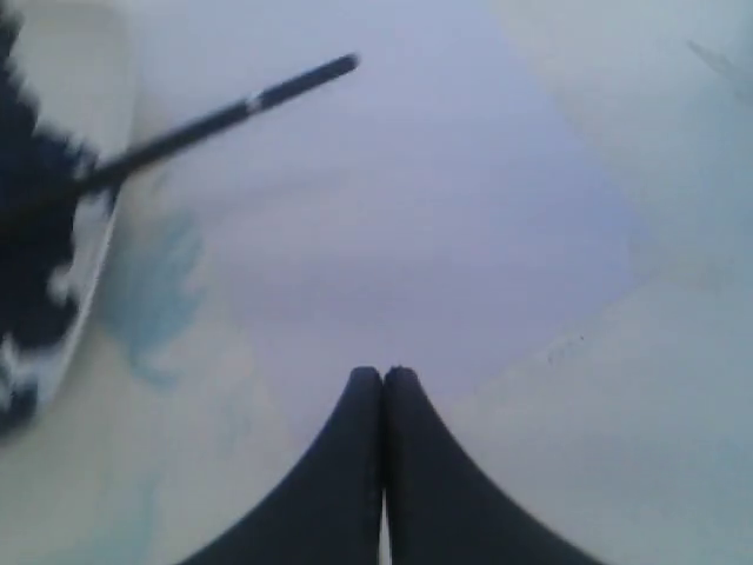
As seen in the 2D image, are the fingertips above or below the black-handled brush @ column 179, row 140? Below
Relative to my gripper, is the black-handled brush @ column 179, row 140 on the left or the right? Left
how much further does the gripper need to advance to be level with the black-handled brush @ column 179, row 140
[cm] 23.1 centimeters
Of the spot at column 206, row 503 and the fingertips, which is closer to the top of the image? The fingertips
